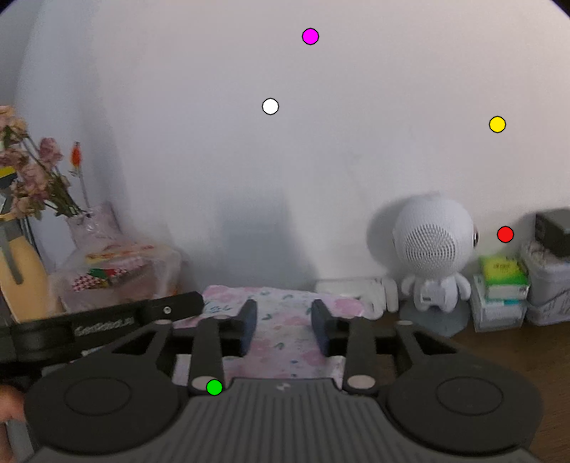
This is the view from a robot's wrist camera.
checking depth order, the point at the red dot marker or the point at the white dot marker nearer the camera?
The point at the red dot marker is closer to the camera.

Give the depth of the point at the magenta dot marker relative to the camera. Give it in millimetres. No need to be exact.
It's 248 mm away.

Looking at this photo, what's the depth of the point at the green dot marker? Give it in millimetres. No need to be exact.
Estimated at 54 mm.

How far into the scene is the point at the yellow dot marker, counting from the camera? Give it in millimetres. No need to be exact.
Maybe 193 mm.

